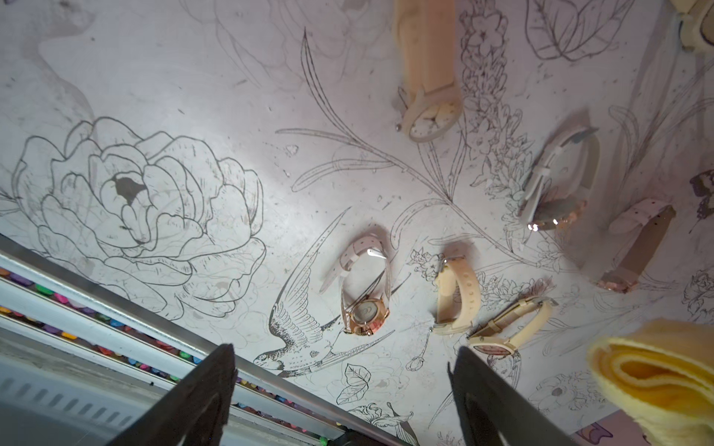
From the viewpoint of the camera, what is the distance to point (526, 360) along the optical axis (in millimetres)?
296

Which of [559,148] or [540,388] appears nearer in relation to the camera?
[559,148]

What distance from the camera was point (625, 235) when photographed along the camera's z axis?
202mm

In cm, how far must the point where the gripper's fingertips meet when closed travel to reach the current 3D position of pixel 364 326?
9.3

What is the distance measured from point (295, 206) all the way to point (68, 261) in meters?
0.146

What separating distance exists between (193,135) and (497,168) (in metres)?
0.191

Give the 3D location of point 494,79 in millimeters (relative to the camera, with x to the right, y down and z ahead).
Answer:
(87, -76, 145)

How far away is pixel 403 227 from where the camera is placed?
18.3cm

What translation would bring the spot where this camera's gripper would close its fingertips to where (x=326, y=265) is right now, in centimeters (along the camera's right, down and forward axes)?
(-1.4, -1.7, 9.3)

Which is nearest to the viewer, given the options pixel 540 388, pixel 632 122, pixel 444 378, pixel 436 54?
pixel 436 54

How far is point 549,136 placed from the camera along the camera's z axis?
6.59 inches

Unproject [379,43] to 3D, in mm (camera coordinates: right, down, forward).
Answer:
(18, -85, 129)

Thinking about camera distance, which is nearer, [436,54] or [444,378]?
[436,54]

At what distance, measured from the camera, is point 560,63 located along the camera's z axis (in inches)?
5.78

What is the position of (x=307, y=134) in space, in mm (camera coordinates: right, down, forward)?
(-21, -45, 144)

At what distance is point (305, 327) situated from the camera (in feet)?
0.704

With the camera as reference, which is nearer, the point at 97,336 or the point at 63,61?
the point at 63,61

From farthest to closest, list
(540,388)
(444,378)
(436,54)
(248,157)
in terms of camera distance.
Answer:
(540,388) → (444,378) → (248,157) → (436,54)

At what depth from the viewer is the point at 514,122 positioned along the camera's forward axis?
0.522 ft

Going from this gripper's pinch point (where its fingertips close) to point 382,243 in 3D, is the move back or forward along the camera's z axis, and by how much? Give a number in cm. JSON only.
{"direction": "forward", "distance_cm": 8.5}

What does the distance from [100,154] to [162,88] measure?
0.050 metres

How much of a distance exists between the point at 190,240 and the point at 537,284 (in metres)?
0.295

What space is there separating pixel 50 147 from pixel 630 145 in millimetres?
362

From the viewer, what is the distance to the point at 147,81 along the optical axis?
12.2 centimetres

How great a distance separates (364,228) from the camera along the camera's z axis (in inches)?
7.02

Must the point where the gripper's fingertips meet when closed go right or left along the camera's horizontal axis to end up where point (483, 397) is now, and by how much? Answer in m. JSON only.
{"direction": "right", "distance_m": 0.041}

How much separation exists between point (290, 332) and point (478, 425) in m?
0.164
